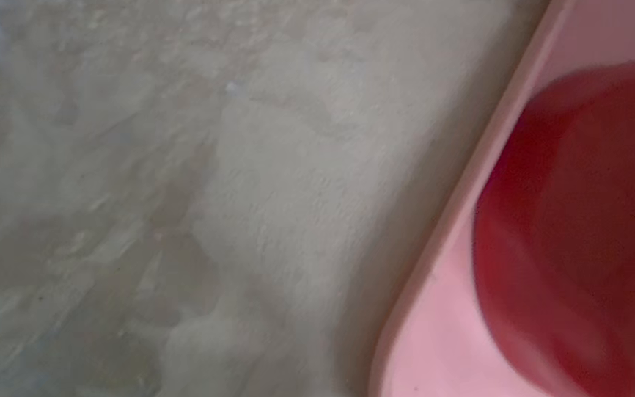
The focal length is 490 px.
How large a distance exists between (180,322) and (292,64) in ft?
0.191

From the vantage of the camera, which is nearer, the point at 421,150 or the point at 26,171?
the point at 26,171

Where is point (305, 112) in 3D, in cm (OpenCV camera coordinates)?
(-0.3, -1.8, 11.2)

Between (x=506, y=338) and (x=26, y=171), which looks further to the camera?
(x=506, y=338)

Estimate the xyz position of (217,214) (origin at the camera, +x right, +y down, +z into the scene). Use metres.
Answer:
(-0.022, 0.003, 0.108)

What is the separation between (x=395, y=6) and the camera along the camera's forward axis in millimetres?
117

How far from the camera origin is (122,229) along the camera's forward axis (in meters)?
0.104

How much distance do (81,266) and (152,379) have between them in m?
0.027

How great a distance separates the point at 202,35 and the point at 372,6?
0.040m

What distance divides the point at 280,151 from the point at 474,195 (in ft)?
0.158

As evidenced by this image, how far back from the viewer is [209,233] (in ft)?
0.355

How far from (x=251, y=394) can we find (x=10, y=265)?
55mm

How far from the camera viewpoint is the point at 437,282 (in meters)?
0.123

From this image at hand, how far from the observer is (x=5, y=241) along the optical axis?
0.322 feet

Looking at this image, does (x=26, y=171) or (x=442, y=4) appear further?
(x=442, y=4)

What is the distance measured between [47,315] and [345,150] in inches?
2.74

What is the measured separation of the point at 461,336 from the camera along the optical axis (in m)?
0.128

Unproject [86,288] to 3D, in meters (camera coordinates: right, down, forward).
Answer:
(-0.047, 0.017, 0.102)

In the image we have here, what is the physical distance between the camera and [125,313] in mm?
105

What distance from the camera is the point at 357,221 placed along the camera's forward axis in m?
0.115

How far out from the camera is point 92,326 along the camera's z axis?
103mm
